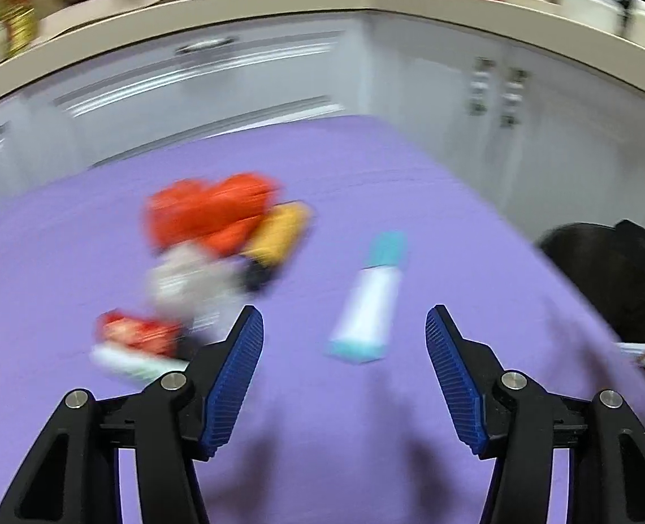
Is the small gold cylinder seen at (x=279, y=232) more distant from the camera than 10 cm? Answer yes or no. Yes.
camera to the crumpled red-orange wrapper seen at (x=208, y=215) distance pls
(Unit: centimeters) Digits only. 23.3
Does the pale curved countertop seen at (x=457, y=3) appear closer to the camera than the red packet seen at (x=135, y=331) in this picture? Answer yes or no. No.
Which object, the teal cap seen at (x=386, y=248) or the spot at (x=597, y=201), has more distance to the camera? spot at (x=597, y=201)
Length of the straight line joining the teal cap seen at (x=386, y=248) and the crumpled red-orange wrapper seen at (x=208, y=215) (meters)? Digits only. 0.125
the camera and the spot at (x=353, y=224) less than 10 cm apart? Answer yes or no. No.
